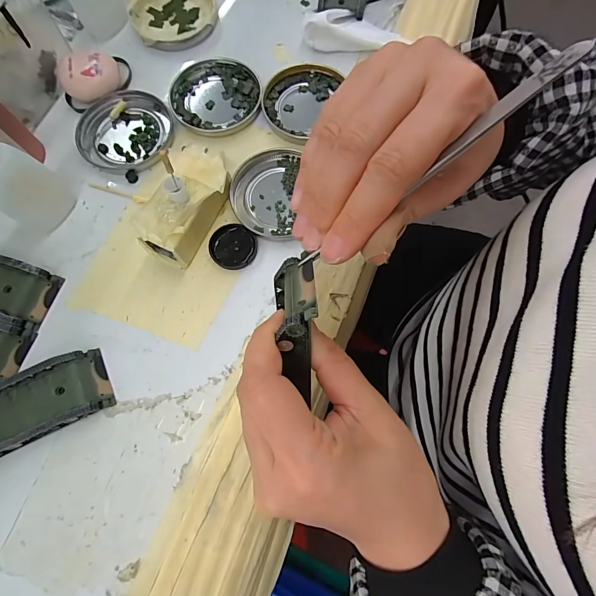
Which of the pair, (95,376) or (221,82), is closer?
(95,376)

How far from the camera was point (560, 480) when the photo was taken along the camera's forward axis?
138 mm

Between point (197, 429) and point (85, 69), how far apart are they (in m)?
0.309

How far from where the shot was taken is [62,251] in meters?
0.278

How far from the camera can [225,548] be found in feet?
0.699

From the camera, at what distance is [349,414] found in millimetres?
162

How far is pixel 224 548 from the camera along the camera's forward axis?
213 millimetres

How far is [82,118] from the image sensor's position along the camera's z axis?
1.005 feet

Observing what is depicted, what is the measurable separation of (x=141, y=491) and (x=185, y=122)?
11.29 inches

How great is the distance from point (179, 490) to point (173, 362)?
0.082 meters

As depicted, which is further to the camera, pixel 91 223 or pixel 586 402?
pixel 91 223

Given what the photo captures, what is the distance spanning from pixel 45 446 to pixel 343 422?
0.207m

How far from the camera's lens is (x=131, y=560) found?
217mm

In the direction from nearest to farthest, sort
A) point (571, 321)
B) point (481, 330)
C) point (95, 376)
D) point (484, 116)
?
point (484, 116) < point (571, 321) < point (481, 330) < point (95, 376)

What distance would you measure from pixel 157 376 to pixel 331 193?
18.1cm

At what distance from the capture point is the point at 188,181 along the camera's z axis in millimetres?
256

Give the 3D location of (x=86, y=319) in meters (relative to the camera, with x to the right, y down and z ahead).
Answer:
(-0.155, 0.015, 0.260)

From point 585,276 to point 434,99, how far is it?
0.106m

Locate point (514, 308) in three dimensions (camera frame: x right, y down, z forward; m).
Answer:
(0.116, 0.006, 0.190)

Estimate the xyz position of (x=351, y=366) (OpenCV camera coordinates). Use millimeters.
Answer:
(25, 32, 167)

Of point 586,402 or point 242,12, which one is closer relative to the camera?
point 586,402

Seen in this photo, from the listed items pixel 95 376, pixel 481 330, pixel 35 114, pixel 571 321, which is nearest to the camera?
pixel 571 321

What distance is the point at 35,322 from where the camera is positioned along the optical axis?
0.847 ft
